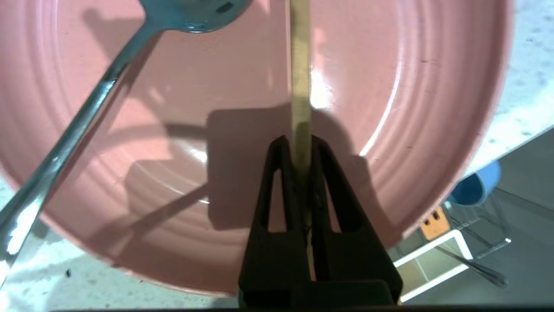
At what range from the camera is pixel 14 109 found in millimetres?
115

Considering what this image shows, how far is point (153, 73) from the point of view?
0.441 feet

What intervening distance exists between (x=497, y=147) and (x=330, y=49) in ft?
0.334

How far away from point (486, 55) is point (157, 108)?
146 mm

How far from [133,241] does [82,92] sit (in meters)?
0.073

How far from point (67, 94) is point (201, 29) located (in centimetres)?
6.8

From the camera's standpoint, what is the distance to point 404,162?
0.441 feet

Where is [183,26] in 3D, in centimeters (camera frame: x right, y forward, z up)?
(-4.1, 12.3, 5.8)

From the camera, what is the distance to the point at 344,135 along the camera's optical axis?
0.142m

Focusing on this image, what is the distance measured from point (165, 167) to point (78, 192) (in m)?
0.039

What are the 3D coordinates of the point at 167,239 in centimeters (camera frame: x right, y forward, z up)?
(-5.3, 13.6, -3.9)

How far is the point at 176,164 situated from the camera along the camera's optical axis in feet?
0.471

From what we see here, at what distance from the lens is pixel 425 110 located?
13.1cm

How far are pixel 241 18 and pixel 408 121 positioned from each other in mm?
93

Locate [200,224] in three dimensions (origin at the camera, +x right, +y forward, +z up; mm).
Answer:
(-39, 144, -33)

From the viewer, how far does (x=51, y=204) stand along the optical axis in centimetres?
11.8

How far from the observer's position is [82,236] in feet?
0.389

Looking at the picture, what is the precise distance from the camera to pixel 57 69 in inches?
4.95
